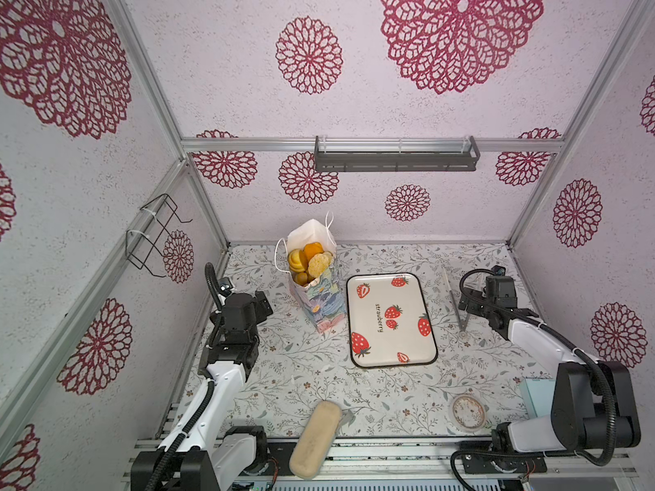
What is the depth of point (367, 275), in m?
1.14
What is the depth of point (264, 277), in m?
1.14
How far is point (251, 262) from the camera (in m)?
1.18
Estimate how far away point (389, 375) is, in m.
0.90
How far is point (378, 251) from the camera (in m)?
1.22
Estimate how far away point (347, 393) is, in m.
0.86
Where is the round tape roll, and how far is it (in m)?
(467, 413), 0.832 m
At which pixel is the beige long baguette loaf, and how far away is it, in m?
(323, 420), 0.792 m
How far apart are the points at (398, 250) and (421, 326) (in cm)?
35.4
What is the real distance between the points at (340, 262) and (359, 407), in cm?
53.3
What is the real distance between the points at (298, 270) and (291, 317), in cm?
18.6
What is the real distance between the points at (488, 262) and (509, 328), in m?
0.60
